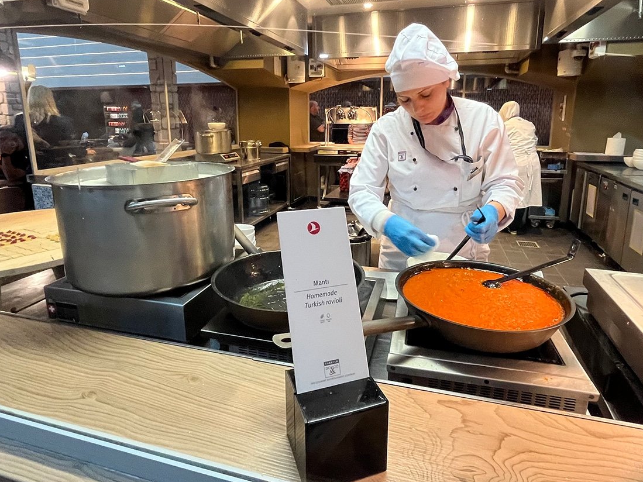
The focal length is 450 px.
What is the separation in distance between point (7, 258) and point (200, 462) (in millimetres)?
1614

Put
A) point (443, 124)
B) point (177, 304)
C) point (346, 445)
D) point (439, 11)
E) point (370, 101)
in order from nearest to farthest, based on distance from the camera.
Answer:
point (346, 445)
point (177, 304)
point (443, 124)
point (439, 11)
point (370, 101)

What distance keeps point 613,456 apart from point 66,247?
1.11 metres

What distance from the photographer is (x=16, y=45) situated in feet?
11.4

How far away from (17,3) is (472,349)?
2909 mm

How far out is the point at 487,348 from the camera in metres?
0.85

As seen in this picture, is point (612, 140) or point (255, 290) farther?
point (612, 140)

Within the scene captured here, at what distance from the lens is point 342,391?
640 mm

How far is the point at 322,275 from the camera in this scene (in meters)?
0.62

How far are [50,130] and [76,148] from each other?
10.3 inches

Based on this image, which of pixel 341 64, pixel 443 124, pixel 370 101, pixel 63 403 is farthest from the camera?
pixel 370 101

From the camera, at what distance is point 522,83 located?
24.0ft

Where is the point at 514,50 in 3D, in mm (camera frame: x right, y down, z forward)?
(2376, -2343, 5576)

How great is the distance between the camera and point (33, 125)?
372 cm

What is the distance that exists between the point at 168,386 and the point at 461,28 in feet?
18.9

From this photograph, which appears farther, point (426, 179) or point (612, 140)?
point (612, 140)

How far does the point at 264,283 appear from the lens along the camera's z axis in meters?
1.17

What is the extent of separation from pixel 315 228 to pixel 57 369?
67 cm

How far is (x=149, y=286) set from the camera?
100cm

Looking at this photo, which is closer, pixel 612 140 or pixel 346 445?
pixel 346 445

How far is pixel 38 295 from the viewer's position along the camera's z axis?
3.05m

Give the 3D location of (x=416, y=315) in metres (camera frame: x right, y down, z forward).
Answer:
(0.19, 0.15, 0.90)

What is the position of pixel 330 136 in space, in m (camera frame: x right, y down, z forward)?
(0.17, -1.89, 8.09)
